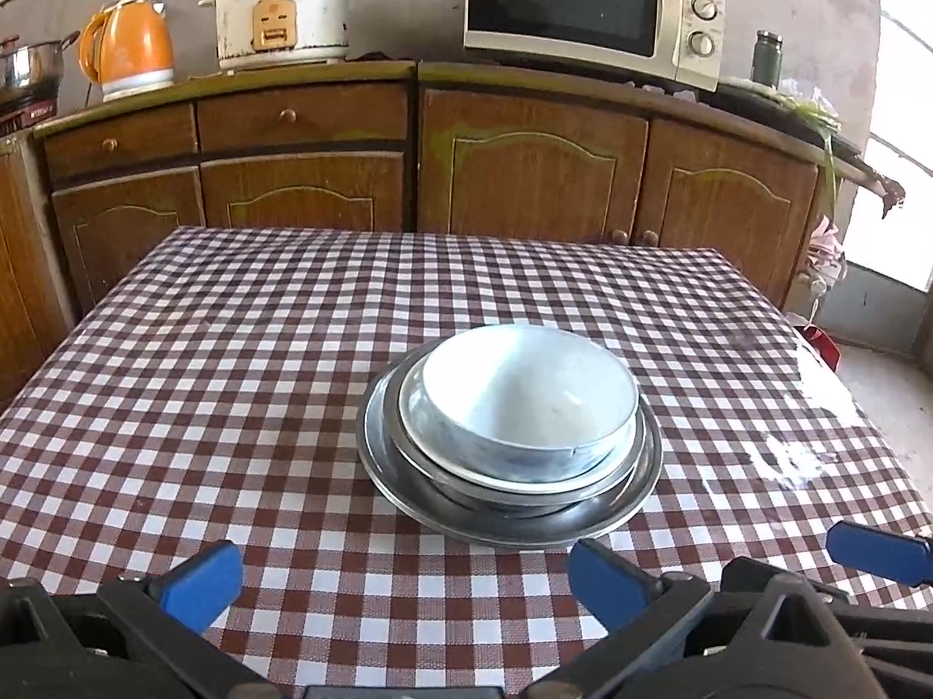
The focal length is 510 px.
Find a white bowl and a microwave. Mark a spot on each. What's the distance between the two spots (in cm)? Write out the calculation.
White bowl: at (573, 392), depth ≈ 29.1 cm
Microwave: at (578, 11), depth ≈ 59.5 cm
Gap across the image ≈ 69.6 cm
Depth gap = 59.5 - 29.1 = 30.4 cm
Distance = √(gap across the image² + depth gap²) = √(69.6² + 30.4²) = 75.9 cm
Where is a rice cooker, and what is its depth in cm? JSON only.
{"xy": [278, 14], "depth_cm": 66.2}
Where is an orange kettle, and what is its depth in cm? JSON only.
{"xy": [127, 51], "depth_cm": 69.3}
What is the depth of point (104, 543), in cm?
29.1
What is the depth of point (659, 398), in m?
0.415
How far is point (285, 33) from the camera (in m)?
0.691
